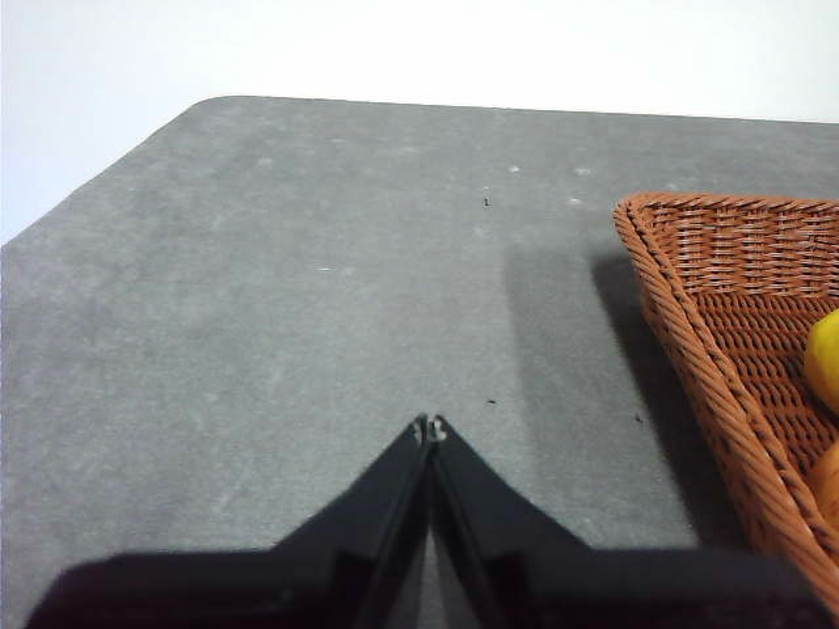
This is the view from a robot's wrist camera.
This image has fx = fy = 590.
Would cropping away the right half of this picture keep the part of the brown wicker basket at pixel <738, 271> in view?
A. no B. yes
A. no
Is a rightward sweep from the image centre the one that risks meeting the brown wicker basket at pixel <738, 271>?
A. yes B. no
A. yes
